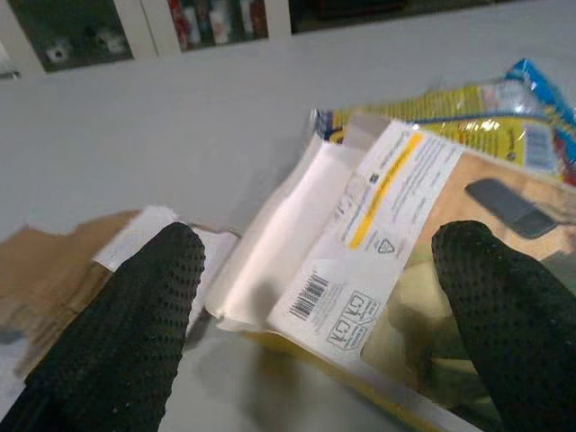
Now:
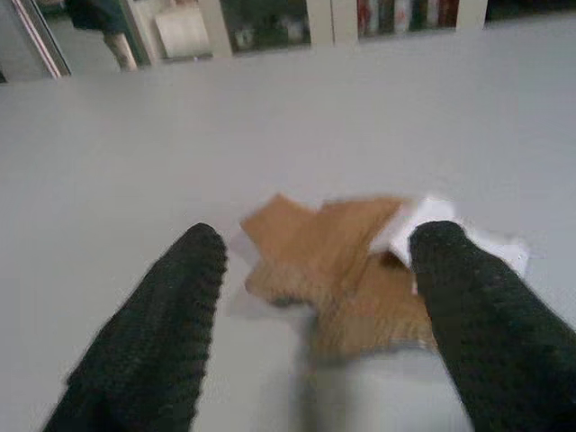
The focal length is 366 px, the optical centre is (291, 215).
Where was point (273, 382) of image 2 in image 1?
out of view
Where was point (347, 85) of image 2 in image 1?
[137, 97]
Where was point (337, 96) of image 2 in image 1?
[125, 110]
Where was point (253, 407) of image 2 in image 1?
out of view
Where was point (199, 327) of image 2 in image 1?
on the gripper
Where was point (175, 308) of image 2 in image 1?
on the gripper
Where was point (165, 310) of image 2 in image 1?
on the gripper
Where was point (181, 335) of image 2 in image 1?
on the gripper
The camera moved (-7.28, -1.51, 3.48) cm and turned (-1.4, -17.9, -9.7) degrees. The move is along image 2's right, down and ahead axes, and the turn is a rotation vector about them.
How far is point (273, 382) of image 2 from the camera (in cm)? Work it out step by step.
Match in image 1: out of view, so can't triangulate
Depth ≈ 14.4 cm
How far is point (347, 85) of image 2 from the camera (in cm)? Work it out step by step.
Match in image 1: (137, 97)
Lens distortion: small
Without the rotation = (137, 97) rotated by (1.4, 17.9, 9.7) degrees = (279, 82)
Shift in x = 279 − 347 = -68 px
Pixels from centre = 279 − 291 = -12 px
Depth = (focal length × move right − pixels from centre × move ahead) ÷ shift = (366 × (-7.28) − (-12) × 3.48) ÷ (-68) = (-2664.48 − (-41.76)) ÷ (-68) = -2622.72 ÷ (-68) = 38.6 cm
